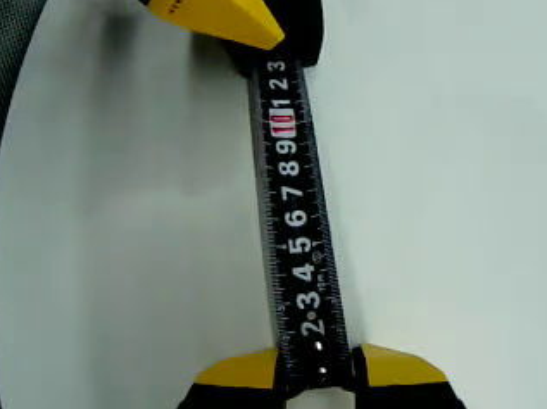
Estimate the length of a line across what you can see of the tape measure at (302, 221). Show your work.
Actual span ≈ 2.3 cm
Opposite edges: (262, 228), (327, 218)
Apparent span = √((327 − 262)² + (228 − 218)²) = 66 px
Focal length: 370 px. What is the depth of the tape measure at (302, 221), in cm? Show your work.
Depth = focal length × actual span / apparent span = 370 × 2.3 / 66 = 12.9 cm
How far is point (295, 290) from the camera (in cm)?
11.8
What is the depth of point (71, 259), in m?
0.138
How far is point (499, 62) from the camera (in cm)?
16.5
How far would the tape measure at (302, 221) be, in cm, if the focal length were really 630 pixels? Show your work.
Depth = focal length × actual span / apparent span = 630 × 2.3 / 66 = 22.0 cm
